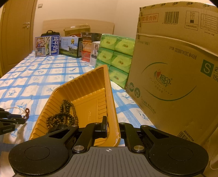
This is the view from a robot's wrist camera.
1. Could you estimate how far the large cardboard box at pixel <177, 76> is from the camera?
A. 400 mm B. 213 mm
B
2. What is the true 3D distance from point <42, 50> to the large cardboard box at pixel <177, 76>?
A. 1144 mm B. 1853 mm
A
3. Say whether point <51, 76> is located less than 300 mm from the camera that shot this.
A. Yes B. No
B
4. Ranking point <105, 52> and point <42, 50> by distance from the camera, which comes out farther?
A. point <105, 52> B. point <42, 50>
B
